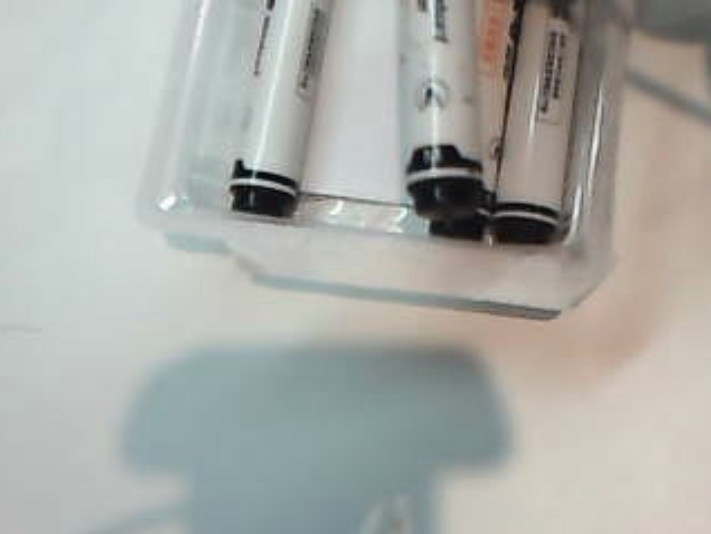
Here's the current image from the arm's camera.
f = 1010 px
Q: Tell me how far into the scene the marker seen at (437, 18) sits, measured from the camera. Answer in a sentence.
A: The range from the camera to the marker seen at (437, 18) is 0.214 meters.
Q: Camera-wise, the spot at pixel (19, 5) or the spot at pixel (508, 255), which is closer? Answer in a sentence.
A: Of the spot at pixel (19, 5) and the spot at pixel (508, 255), the camera is closer to the spot at pixel (508, 255).
Q: Say the depth of the spot at pixel (287, 358). Answer in a sentence.
A: From where the picture was taken, the spot at pixel (287, 358) is about 0.243 meters away.
Q: Give me the depth of the spot at pixel (683, 425). Answer in a sentence.
A: The distance from the camera to the spot at pixel (683, 425) is 0.226 meters.
Q: I'd like the distance from the camera to the spot at pixel (30, 94). Answer in a sentence.
A: The range from the camera to the spot at pixel (30, 94) is 0.268 meters.
Q: i need the depth for the spot at pixel (555, 251)
Answer in a sentence.
A: Seen from the camera, the spot at pixel (555, 251) lies at a depth of 0.213 meters.
Q: What is the depth value of the spot at pixel (651, 271)? Answer in a sentence.
A: From the look of it, the spot at pixel (651, 271) is 0.234 meters from the camera.
